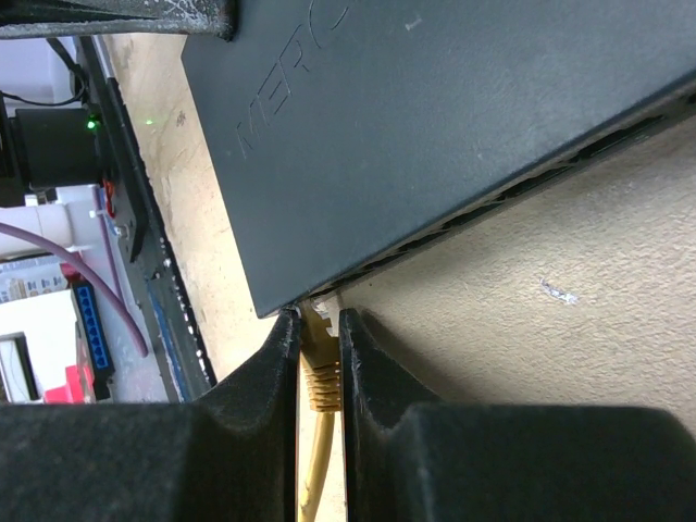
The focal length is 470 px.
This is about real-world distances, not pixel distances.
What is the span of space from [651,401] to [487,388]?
3.6 centimetres

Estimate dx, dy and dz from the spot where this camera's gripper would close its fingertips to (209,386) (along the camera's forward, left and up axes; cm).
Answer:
(15.2, 8.1, -5.3)

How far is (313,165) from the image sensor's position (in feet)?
0.365

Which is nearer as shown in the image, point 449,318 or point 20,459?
point 20,459

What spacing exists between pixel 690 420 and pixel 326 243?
0.250 ft

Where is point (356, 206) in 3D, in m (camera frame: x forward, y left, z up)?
(0.101, -0.002, 0.012)

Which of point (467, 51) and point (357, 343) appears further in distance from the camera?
point (357, 343)

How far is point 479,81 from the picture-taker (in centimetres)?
7.1

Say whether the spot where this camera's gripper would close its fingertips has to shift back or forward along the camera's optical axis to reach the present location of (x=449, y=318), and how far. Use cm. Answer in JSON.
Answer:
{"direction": "back", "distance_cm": 2.8}

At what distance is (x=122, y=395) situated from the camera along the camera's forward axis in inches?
24.43

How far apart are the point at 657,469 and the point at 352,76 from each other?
0.270 ft

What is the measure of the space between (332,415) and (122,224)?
12.05 inches

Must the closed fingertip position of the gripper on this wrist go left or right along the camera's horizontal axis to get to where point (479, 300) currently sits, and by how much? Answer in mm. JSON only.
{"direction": "right", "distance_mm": 39}

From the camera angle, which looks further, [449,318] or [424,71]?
[449,318]

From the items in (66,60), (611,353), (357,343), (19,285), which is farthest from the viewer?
(19,285)

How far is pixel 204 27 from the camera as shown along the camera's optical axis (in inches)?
5.15

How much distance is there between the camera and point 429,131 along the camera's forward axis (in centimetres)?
8.1

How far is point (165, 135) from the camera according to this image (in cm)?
28.4

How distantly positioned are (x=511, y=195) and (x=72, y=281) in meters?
0.745

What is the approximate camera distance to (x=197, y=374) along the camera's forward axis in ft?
1.032

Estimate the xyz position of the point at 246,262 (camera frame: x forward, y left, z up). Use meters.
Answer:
(0.152, 0.033, -0.001)

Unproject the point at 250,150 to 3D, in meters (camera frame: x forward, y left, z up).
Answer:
(0.136, 0.028, 0.032)

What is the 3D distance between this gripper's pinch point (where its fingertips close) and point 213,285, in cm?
13.4

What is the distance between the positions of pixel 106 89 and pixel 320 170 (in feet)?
1.141

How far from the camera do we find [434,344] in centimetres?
12.5

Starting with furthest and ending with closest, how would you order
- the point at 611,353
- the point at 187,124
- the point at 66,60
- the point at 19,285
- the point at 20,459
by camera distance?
1. the point at 19,285
2. the point at 66,60
3. the point at 187,124
4. the point at 611,353
5. the point at 20,459

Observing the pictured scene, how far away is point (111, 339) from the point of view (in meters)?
0.605
